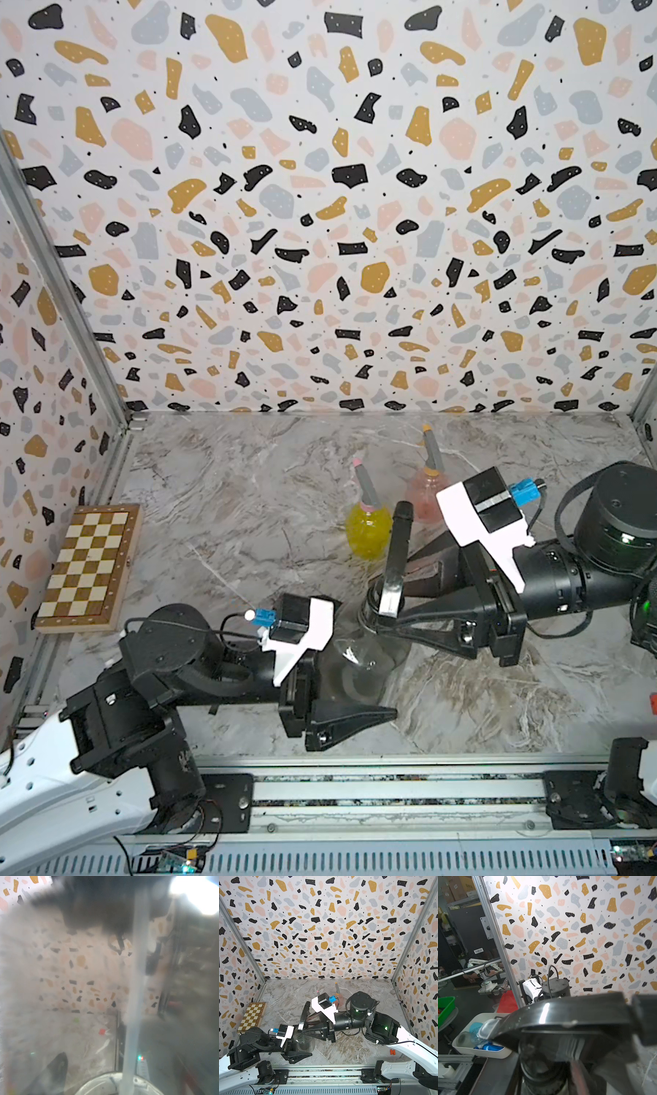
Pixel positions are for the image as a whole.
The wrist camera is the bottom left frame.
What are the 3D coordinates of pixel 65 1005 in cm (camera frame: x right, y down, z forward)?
(-22.2, 9.8, 64.6)

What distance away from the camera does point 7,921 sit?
0.591 m

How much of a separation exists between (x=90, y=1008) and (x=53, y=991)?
20.0 centimetres

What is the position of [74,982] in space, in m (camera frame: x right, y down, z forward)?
(-0.169, -0.013, 0.620)

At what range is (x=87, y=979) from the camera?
0.609 metres

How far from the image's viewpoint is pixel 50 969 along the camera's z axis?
2.042ft

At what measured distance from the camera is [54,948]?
0.597 metres

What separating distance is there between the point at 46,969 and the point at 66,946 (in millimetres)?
146

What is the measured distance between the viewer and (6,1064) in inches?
18.23

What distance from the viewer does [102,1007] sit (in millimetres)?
631

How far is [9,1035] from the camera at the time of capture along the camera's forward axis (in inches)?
20.40

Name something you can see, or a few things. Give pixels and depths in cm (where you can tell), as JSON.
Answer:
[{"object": "bottle", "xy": [71, 989], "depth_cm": 63.0}, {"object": "pale dip tube", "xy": [135, 989]}]

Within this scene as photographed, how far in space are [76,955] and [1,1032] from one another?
486 millimetres

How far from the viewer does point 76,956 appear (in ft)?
1.929
